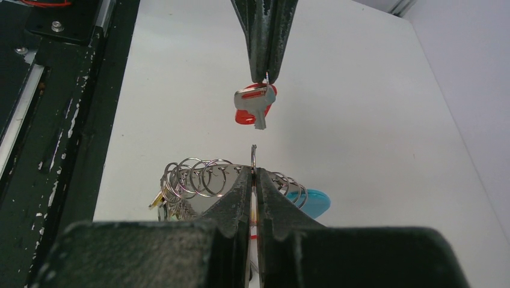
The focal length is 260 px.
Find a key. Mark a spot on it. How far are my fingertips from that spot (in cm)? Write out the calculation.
Where the fingertips would meet: pixel (254, 174), depth ~ 14.9 cm
Key: pixel (254, 98), depth ~ 14.6 cm
Forward = object depth - fingertip depth = 14.6 - 14.9 = -0.3 cm
Right of the fingertips ~ 0.0 cm
Down from the fingertips ~ -4.3 cm
Straight-line distance = sqrt(forward**2 + right**2 + down**2) = sqrt((-0.3)**2 + 0.0**2 + (-4.3)**2) = 4.3 cm
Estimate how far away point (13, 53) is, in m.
0.314
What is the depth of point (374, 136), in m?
0.482
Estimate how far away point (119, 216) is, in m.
0.284
